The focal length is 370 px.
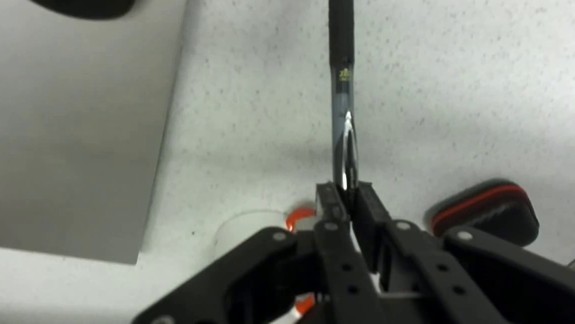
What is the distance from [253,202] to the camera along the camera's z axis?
0.30m

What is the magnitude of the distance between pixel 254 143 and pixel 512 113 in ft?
0.58

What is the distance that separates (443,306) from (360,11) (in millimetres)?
167

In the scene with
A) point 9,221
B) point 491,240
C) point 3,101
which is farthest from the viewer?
point 9,221

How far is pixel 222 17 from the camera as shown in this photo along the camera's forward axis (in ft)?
0.66

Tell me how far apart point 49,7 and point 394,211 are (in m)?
0.27

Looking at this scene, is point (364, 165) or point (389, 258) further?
point (364, 165)

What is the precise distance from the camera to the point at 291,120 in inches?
9.79

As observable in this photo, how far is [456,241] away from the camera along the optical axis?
0.389ft

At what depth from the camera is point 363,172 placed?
0.933ft

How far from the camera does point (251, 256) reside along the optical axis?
109 mm

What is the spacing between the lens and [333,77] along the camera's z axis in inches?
6.50

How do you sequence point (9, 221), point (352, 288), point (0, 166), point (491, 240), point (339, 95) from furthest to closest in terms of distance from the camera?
point (9, 221), point (0, 166), point (339, 95), point (491, 240), point (352, 288)

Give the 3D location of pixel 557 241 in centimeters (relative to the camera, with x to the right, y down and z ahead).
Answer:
(26.0, 7.7, 36.2)

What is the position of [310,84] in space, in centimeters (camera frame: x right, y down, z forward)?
(1.4, -4.9, 23.2)

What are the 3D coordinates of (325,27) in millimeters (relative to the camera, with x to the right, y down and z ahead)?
(21, -76, 209)

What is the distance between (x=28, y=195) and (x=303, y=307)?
0.20 m

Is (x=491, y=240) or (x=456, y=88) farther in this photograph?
(x=456, y=88)

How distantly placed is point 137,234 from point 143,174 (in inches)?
2.66

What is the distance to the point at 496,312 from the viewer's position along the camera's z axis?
8.0 centimetres

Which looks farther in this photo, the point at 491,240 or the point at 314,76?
the point at 314,76

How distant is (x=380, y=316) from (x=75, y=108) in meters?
0.20

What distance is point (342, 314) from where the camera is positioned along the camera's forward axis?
0.08m
